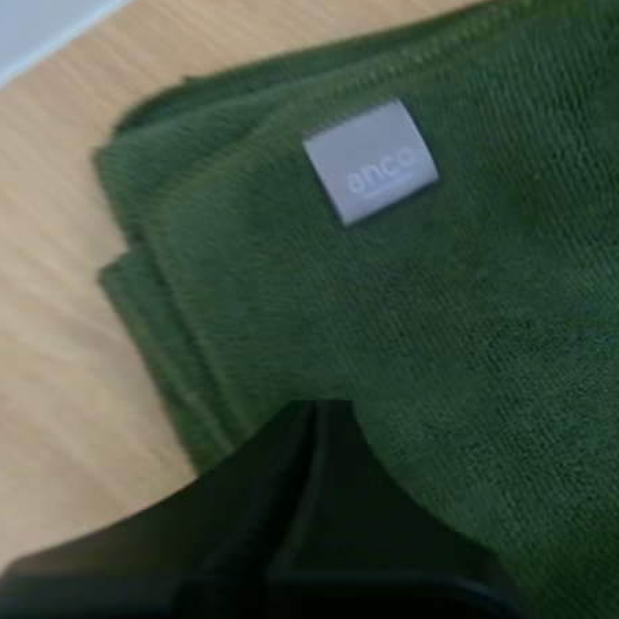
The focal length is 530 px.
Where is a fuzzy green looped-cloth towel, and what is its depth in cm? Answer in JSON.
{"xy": [560, 335], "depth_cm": 15.8}
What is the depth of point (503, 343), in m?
0.155
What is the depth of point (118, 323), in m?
0.146
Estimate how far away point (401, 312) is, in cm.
15.3
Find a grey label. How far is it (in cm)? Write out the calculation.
Location: (372, 160)
Edges: (324, 183), (420, 135)
Size in pixels = √((420 - 324)² + (183 - 135)²) = 107 px
Physical size ≈ 3.2 cm
Distance = focal length · physical size / size in pixels = 530 · 3.2 / 107 = 15.9 cm
